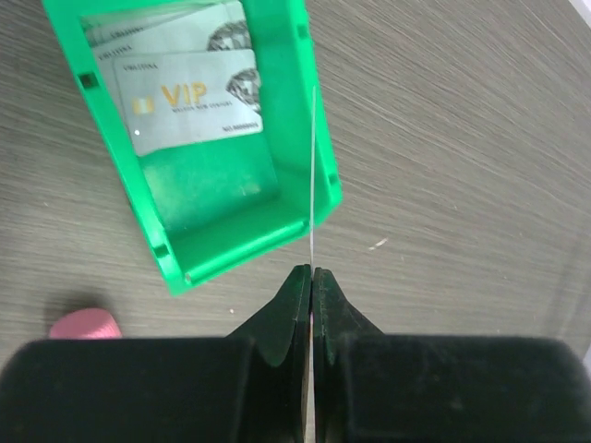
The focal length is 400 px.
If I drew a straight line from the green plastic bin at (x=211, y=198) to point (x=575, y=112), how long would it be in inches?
19.7
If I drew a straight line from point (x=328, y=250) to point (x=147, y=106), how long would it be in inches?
8.0
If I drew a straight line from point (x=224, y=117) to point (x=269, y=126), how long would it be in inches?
1.6
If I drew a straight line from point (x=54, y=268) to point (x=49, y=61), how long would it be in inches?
5.1
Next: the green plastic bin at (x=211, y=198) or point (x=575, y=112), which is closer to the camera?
green plastic bin at (x=211, y=198)
